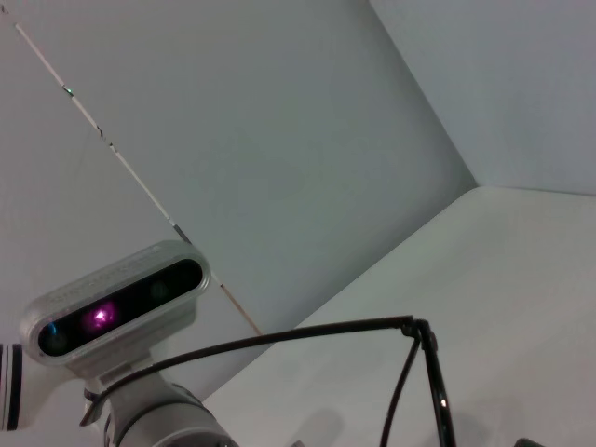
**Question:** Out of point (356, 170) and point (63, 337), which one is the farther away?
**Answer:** point (356, 170)

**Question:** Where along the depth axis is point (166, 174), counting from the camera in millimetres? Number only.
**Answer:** 670

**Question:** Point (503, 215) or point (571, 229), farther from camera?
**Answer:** point (503, 215)

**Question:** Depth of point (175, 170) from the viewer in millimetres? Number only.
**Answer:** 674

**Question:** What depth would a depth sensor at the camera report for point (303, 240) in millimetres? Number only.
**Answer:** 748

